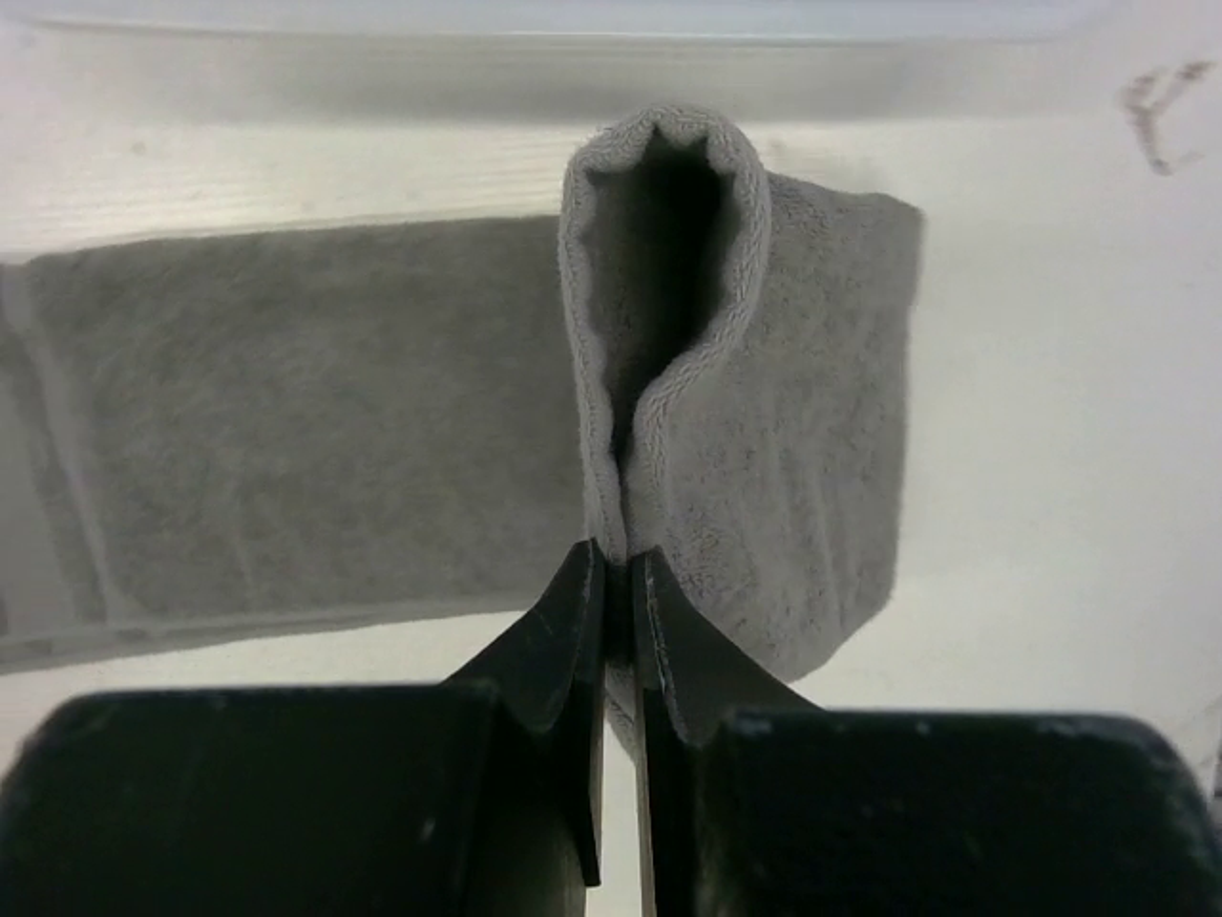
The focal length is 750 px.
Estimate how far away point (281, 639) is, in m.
0.36
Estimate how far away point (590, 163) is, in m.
0.12
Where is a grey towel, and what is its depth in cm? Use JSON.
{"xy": [273, 430], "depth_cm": 33.0}
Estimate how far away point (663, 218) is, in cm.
14.1
